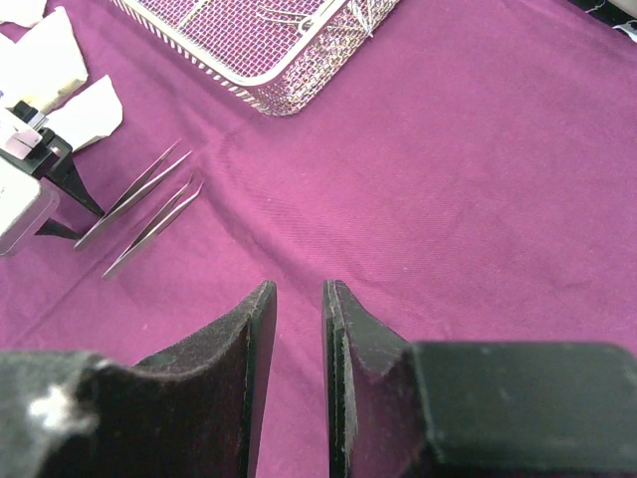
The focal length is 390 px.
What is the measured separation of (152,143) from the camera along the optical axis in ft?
1.140

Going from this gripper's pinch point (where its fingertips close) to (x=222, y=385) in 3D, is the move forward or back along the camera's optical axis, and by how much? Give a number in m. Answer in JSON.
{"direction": "back", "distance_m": 0.087}

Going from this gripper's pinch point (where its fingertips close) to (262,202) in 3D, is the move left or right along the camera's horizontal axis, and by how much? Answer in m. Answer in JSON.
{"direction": "left", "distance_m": 0.037}

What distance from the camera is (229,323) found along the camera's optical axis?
9.7cm

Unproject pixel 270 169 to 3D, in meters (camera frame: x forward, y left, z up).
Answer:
(0.316, 0.040, 0.059)

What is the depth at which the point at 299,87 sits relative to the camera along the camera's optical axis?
11.46 inches

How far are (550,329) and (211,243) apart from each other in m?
0.249

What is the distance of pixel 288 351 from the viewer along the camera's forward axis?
280mm

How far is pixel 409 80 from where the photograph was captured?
309 millimetres

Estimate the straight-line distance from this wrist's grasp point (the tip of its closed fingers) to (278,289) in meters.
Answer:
0.147

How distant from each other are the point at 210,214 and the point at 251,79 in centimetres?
11.3

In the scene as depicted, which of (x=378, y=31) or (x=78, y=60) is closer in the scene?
(x=378, y=31)

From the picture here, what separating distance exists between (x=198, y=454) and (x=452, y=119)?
0.957ft

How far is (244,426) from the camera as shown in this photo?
8.3cm

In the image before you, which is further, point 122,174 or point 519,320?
point 122,174

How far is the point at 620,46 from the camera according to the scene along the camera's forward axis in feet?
0.919

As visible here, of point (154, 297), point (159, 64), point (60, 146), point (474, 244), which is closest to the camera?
point (60, 146)

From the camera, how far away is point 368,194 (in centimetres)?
29.5

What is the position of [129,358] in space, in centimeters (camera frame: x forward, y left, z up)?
(30.5, 14.9, -9.0)

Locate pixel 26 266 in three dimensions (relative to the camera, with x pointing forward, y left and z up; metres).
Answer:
(0.348, 0.263, -0.021)

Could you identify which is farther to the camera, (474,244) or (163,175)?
(163,175)

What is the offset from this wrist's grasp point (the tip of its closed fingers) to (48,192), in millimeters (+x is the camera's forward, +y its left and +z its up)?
(40, 124, 41)

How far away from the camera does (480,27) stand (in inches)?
12.08

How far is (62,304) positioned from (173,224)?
11.9 centimetres

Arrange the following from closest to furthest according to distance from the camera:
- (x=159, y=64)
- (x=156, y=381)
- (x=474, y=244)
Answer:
(x=156, y=381) → (x=474, y=244) → (x=159, y=64)

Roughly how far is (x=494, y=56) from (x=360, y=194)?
0.490 ft

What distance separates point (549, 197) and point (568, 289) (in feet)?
0.207
